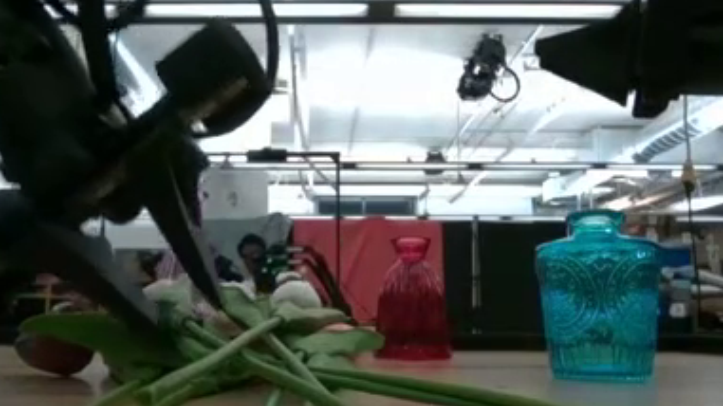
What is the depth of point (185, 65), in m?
0.256
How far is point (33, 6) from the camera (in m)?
0.286
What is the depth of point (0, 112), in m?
0.267
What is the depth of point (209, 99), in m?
0.281
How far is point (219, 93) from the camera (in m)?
0.281
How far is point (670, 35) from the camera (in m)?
0.376
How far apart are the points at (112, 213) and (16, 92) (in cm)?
9.9
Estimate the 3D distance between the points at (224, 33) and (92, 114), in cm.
6.6
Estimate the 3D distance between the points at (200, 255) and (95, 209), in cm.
10.4
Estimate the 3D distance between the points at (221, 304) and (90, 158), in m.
0.086
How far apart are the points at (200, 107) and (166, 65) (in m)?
0.028
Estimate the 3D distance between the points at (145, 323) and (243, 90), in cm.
12.5
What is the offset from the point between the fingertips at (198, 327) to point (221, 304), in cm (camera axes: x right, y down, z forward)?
1.1, -1.1, -0.6
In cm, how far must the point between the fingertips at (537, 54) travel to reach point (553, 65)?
2.2
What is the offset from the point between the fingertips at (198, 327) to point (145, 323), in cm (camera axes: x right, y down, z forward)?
-2.2, -0.3, -0.7
